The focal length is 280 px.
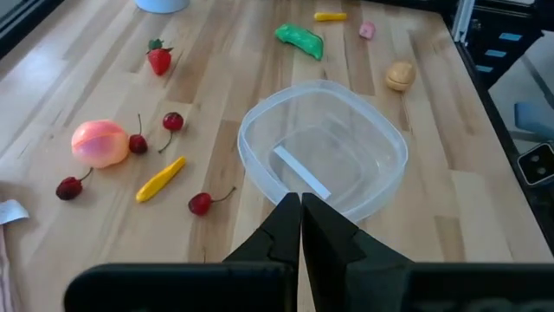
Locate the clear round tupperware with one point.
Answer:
[248,138]

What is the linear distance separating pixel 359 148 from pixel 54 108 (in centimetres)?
39.8

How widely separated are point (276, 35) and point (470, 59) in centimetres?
36.9

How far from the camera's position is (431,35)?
22.04 inches

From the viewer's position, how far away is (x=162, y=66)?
0.40 meters

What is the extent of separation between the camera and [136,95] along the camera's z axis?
0.38m

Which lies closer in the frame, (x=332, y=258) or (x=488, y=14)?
(x=332, y=258)

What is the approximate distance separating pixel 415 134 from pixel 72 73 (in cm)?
49.6

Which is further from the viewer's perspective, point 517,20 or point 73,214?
point 517,20

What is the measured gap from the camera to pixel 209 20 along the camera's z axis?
1.643 ft

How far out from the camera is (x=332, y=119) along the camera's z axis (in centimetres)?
39.8

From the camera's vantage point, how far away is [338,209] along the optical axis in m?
0.32

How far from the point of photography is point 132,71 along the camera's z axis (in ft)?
1.34

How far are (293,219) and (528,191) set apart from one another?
42.6 cm

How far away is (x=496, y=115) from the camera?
1.448 ft

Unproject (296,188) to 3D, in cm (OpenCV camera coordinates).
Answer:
(2.0, 3.4, 32.7)

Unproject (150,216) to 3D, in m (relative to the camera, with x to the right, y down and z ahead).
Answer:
(-0.135, 0.060, 0.293)

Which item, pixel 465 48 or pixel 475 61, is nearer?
pixel 465 48
